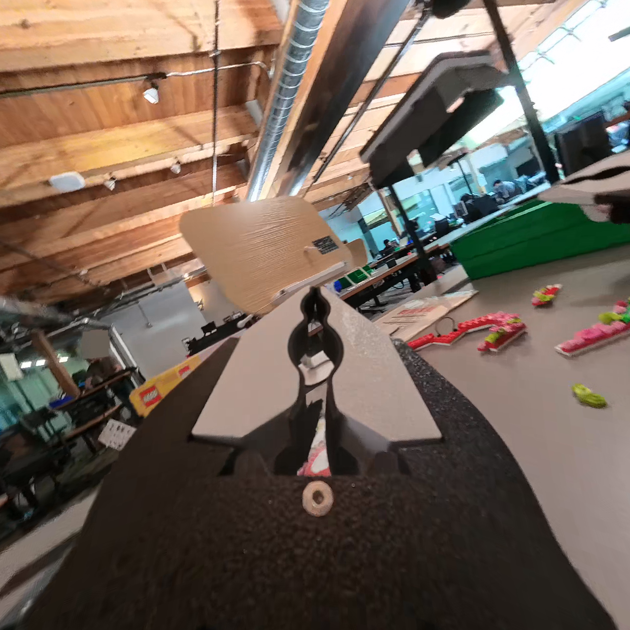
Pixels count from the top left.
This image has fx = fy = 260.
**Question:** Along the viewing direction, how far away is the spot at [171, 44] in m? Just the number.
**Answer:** 2.025

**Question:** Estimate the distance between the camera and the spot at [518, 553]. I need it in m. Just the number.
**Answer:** 0.043

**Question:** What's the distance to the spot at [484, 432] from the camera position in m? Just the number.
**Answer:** 0.065

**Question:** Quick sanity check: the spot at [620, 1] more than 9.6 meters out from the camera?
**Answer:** No.

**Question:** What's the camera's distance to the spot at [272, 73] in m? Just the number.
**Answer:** 3.027

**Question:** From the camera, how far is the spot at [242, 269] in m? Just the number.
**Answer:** 0.465

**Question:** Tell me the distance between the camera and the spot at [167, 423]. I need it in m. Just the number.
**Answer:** 0.067

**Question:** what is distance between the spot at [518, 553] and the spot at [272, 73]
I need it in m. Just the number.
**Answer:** 4.130

